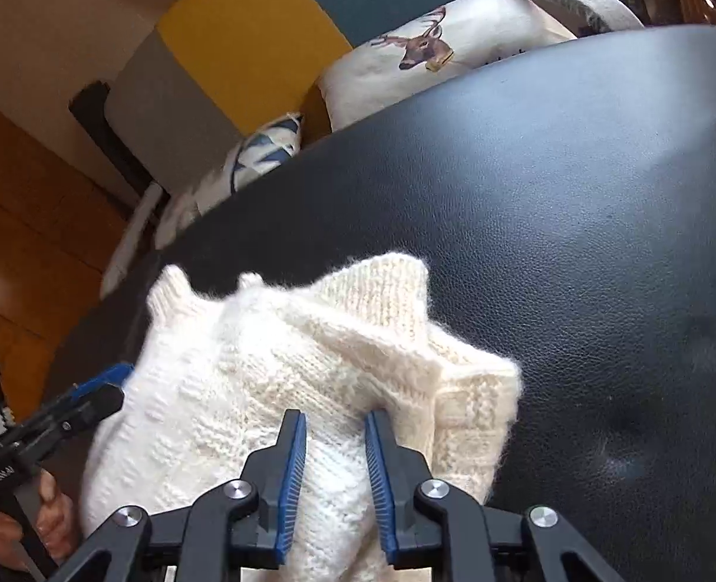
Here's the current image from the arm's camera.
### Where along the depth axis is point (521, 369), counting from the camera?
14.6 centimetres

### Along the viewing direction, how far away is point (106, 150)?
99.9 centimetres

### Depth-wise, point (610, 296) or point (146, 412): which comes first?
Point (610, 296)

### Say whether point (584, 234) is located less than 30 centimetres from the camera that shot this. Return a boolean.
True

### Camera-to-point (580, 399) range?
12.4 centimetres

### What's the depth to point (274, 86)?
79.6 centimetres

